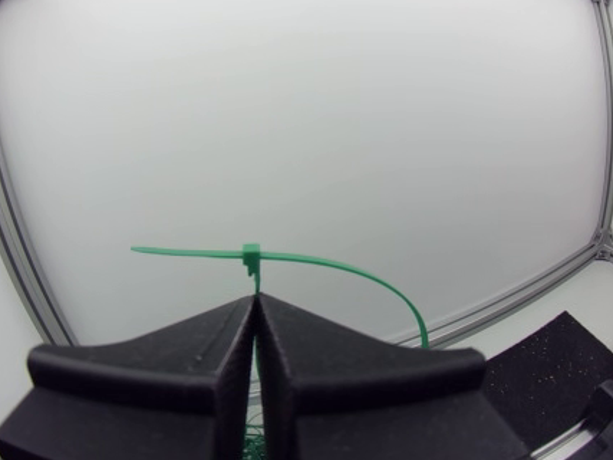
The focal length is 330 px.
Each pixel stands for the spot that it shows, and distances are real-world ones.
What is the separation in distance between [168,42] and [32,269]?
14.90 inches

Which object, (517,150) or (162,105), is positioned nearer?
(162,105)

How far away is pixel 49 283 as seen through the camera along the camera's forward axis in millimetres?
389

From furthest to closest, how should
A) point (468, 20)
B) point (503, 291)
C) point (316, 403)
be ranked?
point (503, 291)
point (468, 20)
point (316, 403)

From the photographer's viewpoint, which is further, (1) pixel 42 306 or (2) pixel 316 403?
(1) pixel 42 306

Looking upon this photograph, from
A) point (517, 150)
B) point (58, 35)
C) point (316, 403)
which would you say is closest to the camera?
point (316, 403)

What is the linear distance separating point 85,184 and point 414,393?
0.448 m

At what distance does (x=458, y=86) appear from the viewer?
0.437 m

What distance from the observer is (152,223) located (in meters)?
0.401

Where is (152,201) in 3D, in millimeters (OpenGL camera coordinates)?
(-200, 36, -391)

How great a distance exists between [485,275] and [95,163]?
718mm

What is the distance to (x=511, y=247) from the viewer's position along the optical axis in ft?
1.965

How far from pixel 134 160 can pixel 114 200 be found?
0.063 metres

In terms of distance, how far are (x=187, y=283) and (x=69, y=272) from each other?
0.189 meters

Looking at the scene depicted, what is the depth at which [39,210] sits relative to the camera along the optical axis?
1.142 feet

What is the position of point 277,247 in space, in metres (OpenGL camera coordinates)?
(-0.040, -0.026, -0.461)

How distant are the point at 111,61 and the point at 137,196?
182mm

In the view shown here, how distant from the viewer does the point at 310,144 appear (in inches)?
16.36

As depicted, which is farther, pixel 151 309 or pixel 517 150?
pixel 517 150

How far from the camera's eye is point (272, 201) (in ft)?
1.419

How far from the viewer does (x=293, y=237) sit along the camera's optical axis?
0.461 m

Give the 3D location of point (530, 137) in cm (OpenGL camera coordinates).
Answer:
(45.2, 17.0, -51.5)

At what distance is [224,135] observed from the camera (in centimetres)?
38.4
